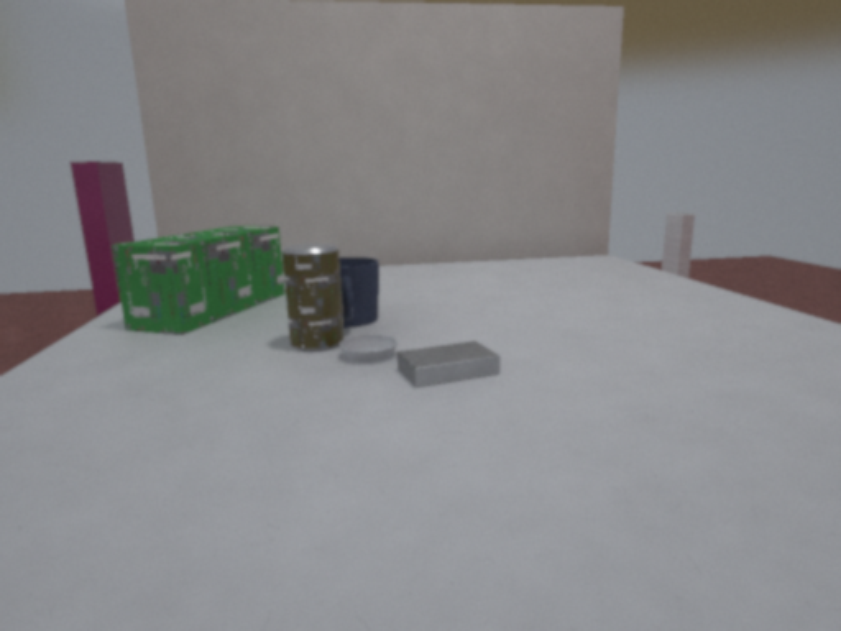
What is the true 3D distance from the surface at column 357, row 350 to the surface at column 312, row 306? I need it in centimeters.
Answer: 7.3 centimeters
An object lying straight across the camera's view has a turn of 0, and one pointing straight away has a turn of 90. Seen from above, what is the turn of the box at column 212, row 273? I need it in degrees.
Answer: 72 degrees
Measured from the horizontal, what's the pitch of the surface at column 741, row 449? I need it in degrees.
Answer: 0 degrees
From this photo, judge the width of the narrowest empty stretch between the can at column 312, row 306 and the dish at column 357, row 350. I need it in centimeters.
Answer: 1.7 centimeters
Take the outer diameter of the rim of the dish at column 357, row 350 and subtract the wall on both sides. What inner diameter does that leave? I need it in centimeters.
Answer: 6.4 centimeters
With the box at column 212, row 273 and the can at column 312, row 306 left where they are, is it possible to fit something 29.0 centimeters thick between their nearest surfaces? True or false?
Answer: False
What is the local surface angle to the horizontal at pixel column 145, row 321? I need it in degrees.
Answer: 90 degrees
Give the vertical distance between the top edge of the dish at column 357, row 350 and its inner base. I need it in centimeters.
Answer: 1.3 centimeters
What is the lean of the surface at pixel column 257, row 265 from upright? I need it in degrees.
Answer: 0 degrees
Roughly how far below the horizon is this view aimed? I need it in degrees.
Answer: 15 degrees
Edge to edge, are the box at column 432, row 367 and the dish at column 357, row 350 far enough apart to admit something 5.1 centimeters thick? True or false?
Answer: False
